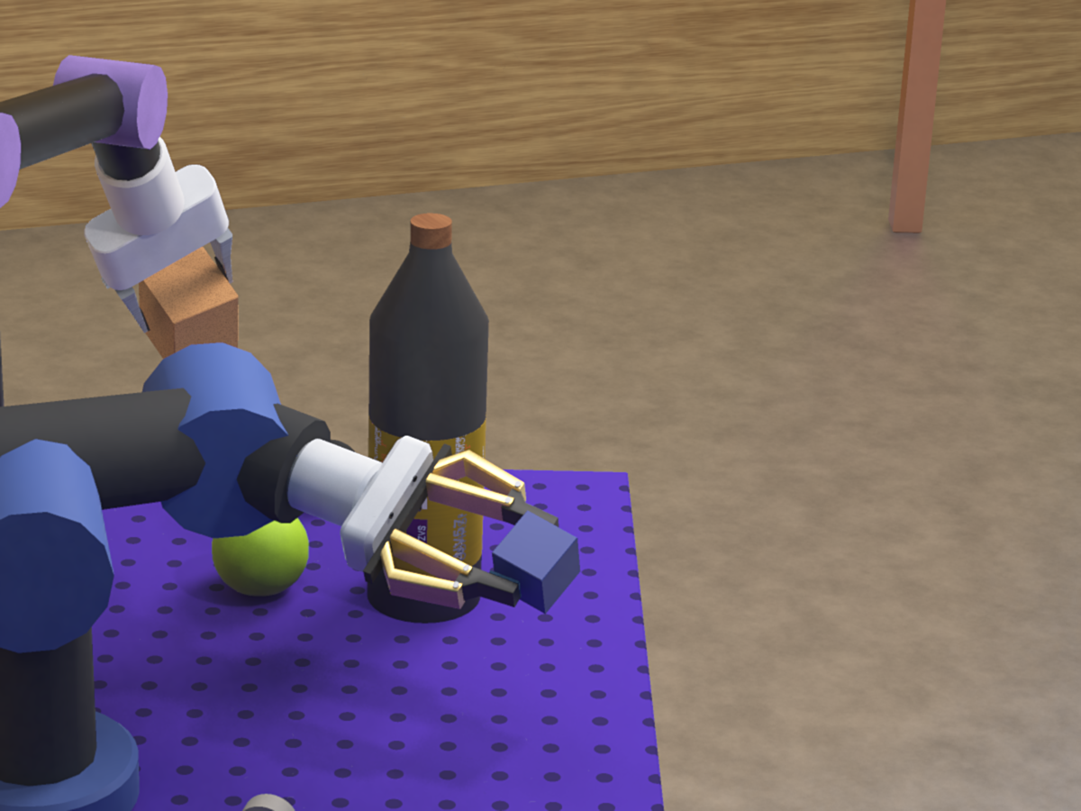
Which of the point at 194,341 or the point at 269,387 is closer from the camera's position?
the point at 269,387

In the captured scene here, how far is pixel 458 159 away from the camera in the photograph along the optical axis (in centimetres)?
491.7

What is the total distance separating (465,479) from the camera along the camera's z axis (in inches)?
79.36

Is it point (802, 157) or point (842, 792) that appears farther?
point (802, 157)

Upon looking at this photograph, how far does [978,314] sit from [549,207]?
82.8 centimetres

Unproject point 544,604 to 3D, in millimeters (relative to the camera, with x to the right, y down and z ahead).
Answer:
(3, 134, 1829)

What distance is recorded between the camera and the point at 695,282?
15.055ft

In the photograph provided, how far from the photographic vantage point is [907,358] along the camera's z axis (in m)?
4.342

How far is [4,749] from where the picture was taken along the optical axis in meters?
1.771

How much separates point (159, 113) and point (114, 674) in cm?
44.9

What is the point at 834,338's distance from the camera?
4401mm

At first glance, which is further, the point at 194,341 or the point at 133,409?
the point at 194,341

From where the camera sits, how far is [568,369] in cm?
425.5

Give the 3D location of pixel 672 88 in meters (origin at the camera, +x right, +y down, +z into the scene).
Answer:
(0.244, -0.585, 5.000)

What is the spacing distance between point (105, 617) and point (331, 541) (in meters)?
0.208

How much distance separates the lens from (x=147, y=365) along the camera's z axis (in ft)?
13.827

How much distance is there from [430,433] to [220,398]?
0.610 ft

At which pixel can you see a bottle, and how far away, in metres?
[429, 396], 1.973 metres
